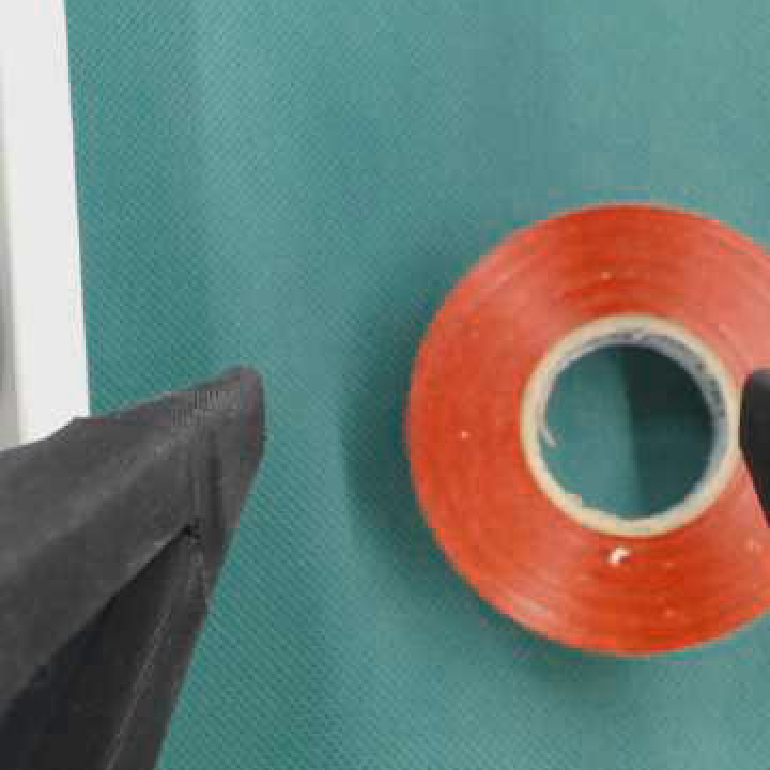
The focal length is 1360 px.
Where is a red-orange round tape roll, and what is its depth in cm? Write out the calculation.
Position in the image: (666, 281)
Edges: (550, 636), (685, 213)
Size in the image = sqrt((685 - 550)^2 + (636 - 213)^2) = 444 px
Real size: about 7.4 cm
Distance from the camera = focal length * real size / size in the image = 1360 * 7.4 / 444 = 22.7 cm
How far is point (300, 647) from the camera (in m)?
0.24
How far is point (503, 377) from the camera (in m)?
0.23
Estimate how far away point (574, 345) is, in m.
0.23
